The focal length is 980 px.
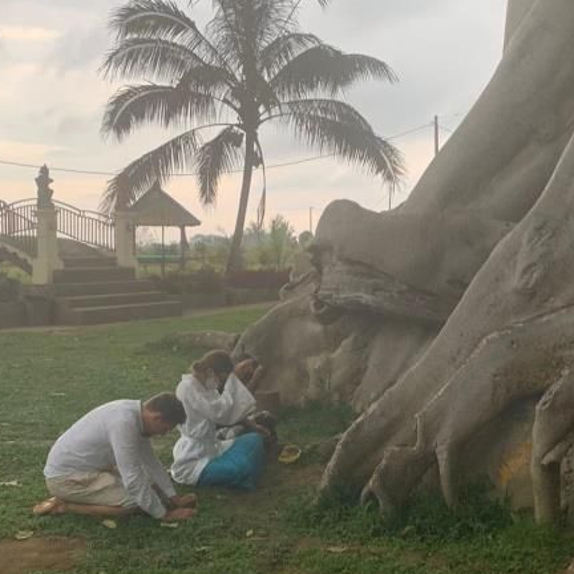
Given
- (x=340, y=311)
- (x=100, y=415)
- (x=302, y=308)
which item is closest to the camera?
(x=100, y=415)

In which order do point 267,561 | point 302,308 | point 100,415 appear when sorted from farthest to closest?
point 302,308
point 100,415
point 267,561

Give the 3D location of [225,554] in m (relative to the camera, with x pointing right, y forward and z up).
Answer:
(-0.32, 5.02, -1.38)

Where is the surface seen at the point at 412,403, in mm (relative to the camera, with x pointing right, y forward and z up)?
(708, 5525, -656)

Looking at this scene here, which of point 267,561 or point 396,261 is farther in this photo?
point 396,261

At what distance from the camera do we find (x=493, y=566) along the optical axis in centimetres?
464

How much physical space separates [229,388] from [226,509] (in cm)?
120

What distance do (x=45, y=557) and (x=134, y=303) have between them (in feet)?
54.7

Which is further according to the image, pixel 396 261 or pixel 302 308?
pixel 302 308

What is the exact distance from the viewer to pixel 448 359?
5400mm

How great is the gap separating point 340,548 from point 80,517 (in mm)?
1618

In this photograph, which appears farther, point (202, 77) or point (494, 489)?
point (202, 77)

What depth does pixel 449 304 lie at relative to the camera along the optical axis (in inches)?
251

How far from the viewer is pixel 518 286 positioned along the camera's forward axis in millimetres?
5105

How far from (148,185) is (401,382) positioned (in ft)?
62.3

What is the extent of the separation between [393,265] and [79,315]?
561 inches

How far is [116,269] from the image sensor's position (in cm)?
2366

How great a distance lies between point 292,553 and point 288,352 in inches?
168

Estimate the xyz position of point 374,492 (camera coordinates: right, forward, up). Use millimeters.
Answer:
(483, 5429, -1141)

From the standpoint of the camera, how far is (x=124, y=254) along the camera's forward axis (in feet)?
80.6

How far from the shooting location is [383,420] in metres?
5.59

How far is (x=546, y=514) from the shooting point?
15.8ft

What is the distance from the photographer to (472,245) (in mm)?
6188
